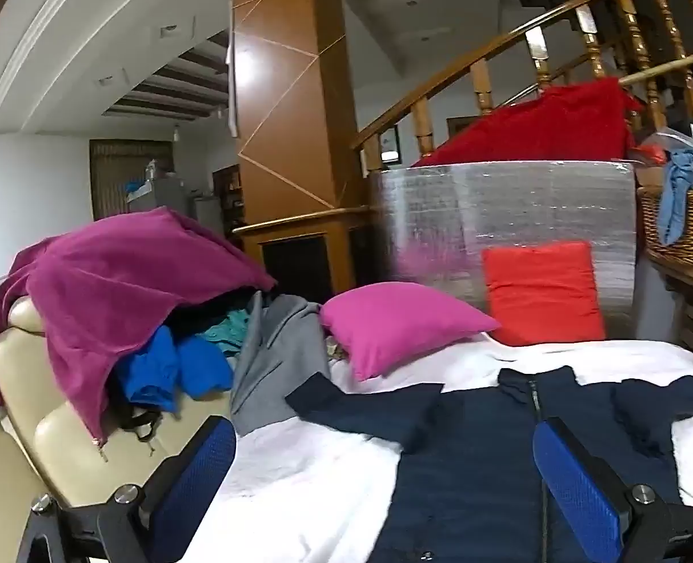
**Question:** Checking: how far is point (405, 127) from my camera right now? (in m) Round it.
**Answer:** About 4.29 metres.

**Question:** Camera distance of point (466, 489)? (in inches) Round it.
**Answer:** About 17 inches.

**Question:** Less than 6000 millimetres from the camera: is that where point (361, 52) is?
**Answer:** Yes.

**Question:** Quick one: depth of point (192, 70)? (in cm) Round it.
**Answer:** About 301 centimetres.

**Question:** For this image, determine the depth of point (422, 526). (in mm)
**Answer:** About 378 millimetres.

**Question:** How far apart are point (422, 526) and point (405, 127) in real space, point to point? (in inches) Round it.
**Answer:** About 182 inches.

